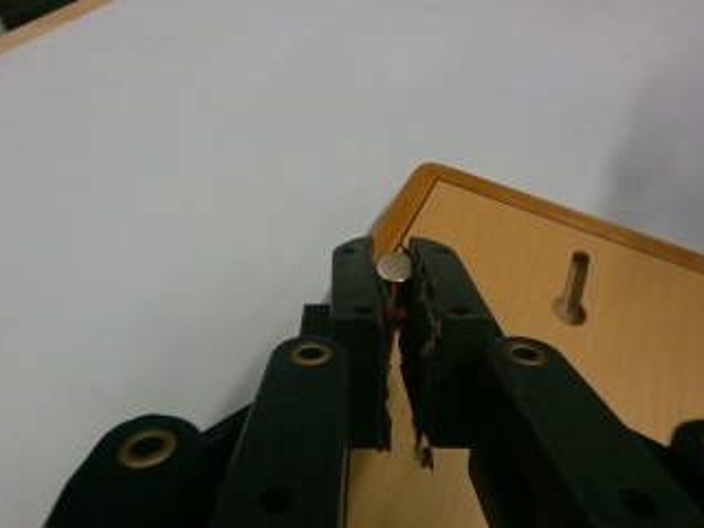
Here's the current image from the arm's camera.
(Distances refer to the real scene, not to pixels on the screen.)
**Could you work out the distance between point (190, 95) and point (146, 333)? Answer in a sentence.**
The distance is about 13.6 cm.

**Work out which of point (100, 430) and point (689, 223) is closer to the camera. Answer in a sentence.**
Point (100, 430) is in front.

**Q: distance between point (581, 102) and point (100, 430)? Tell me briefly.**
Close to 25.4 cm.

